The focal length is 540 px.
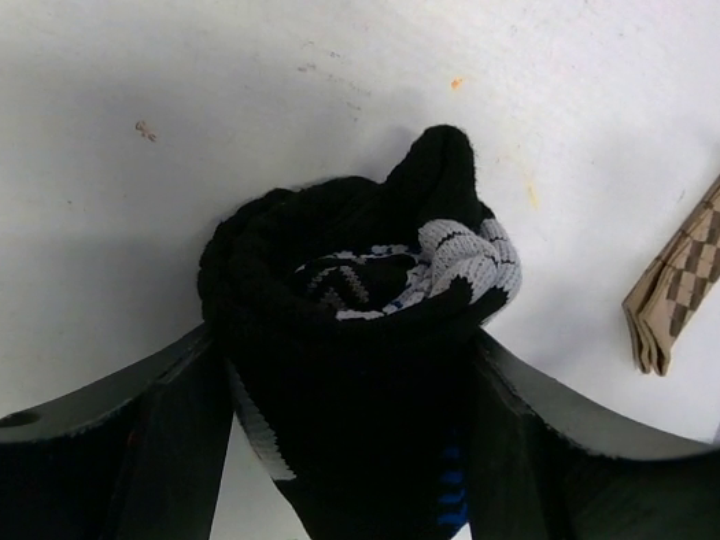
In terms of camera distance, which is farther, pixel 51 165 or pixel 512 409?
pixel 51 165

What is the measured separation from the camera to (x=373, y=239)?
0.142 m

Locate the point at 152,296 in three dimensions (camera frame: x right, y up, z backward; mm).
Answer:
(-57, -7, -147)

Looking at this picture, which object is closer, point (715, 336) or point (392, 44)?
point (392, 44)

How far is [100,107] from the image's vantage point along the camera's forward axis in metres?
0.125

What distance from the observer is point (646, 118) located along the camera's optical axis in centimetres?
27.1

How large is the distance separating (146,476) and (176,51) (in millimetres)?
99

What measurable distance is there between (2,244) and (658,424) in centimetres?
46.3

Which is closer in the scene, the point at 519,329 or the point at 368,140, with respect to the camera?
the point at 368,140

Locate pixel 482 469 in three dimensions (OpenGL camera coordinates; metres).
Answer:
(0.025, -0.040, -0.108)

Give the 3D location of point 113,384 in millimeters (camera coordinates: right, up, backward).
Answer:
(-42, -20, -93)

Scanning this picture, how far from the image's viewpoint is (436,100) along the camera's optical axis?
7.26 inches

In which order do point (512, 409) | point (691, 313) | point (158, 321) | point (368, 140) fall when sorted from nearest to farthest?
point (512, 409)
point (158, 321)
point (368, 140)
point (691, 313)

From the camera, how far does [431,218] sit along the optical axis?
13.6 cm

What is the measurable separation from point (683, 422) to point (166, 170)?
1.625ft

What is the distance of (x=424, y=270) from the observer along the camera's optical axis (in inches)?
5.19

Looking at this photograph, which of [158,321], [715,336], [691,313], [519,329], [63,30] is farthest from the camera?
[715,336]

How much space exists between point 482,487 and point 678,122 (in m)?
0.270

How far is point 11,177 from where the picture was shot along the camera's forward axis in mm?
119

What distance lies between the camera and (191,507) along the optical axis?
0.105 m

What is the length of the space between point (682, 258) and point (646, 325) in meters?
0.048

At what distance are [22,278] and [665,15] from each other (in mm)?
288

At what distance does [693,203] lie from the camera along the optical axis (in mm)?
336
